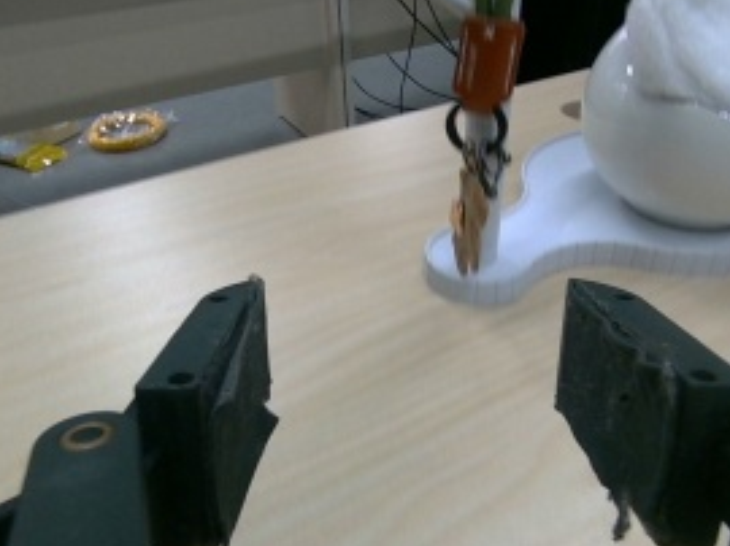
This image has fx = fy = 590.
Q: Looking at the orange-brown tag, how wide is it? Tell me briefly.
A: Something like 24 mm.
Q: The orange-brown tag length? Answer in a sentence.
A: I'd put the orange-brown tag at 37 mm.
Q: Identify whichever of the white peg stand and the orange-brown tag lies farther from the camera. Answer in a sentence.
A: I think the white peg stand.
